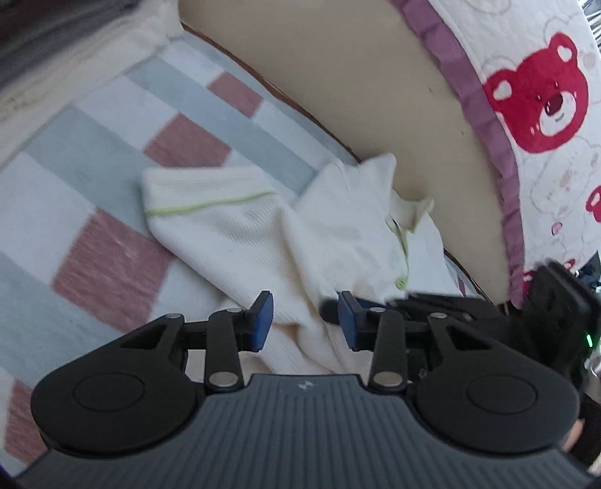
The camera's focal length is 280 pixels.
Q: Is the point at column 390, row 98 located more distant from the camera compared to the point at column 221, row 427? (Y/N)
A: Y
Q: Camera distance of the point at column 429, row 457? A rough figure will do. Reply in plain English.
A: Its depth is about 0.04 m.
Q: For the point at column 486, row 100 and the point at column 134, row 378, whose distance to the camera is larger? Reply in plain English.
A: It's the point at column 486, row 100.
Q: Give me the range from the camera to the point at column 340, row 438. A rough figure will do. Reply in plain English.
A: Close to 0.05 m.
